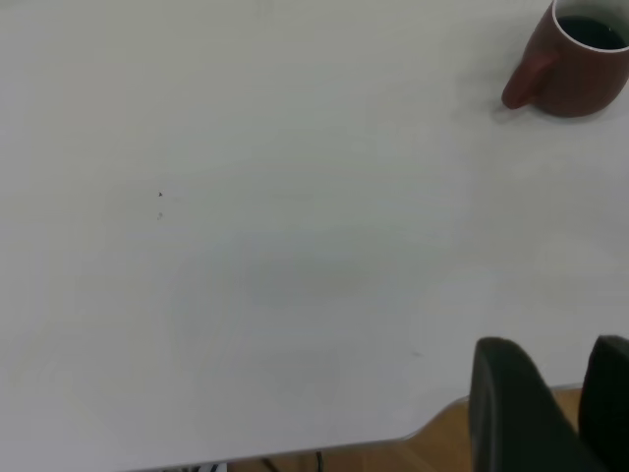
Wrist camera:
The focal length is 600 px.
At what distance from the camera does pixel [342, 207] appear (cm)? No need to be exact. 54
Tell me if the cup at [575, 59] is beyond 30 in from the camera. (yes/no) No.
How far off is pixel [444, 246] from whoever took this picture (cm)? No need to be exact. 52
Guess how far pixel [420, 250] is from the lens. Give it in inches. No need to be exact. 20
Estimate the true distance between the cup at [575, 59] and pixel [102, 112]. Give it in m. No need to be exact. 0.43
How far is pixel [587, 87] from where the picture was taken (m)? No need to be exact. 0.53
